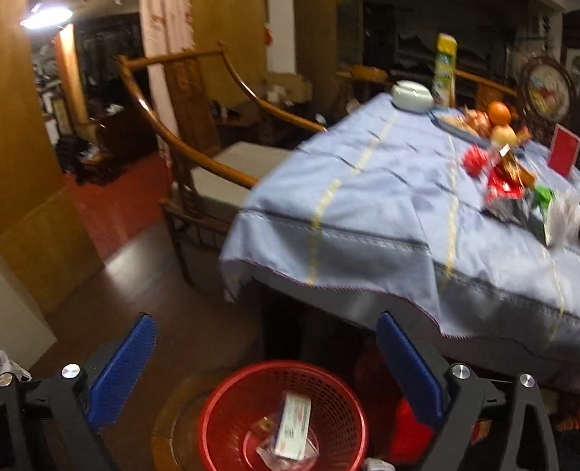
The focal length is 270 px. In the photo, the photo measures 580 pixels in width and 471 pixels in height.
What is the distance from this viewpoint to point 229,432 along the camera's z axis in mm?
330

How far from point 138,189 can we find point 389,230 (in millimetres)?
2351

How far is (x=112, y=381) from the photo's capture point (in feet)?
0.204

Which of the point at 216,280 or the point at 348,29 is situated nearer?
the point at 216,280

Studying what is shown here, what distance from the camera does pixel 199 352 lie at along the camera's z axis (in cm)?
89.9

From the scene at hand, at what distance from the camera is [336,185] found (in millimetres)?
306

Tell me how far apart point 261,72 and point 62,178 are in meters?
1.978

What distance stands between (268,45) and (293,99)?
0.680m

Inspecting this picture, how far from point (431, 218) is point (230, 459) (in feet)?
1.375

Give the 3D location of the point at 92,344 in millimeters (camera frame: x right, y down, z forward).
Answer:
(-825, 467, 859)

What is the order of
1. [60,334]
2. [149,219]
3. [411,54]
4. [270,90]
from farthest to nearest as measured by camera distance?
1. [411,54]
2. [270,90]
3. [149,219]
4. [60,334]

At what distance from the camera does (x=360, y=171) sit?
1.152 ft

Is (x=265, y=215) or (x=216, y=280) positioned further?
(x=216, y=280)

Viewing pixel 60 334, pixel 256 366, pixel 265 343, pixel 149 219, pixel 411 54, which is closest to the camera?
pixel 256 366

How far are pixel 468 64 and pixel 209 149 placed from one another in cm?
465.0

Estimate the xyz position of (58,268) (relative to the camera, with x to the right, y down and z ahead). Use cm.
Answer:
(-121.6, 17.5, 104.5)

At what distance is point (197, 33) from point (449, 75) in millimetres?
1682

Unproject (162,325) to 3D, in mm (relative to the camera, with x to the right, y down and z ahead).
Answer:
(-518, 372, 980)

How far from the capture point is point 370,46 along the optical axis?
11.622 feet

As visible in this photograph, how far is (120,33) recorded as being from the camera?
2.324m

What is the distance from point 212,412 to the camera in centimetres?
28.5

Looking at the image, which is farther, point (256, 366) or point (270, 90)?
point (270, 90)

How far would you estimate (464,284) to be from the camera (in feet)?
0.678
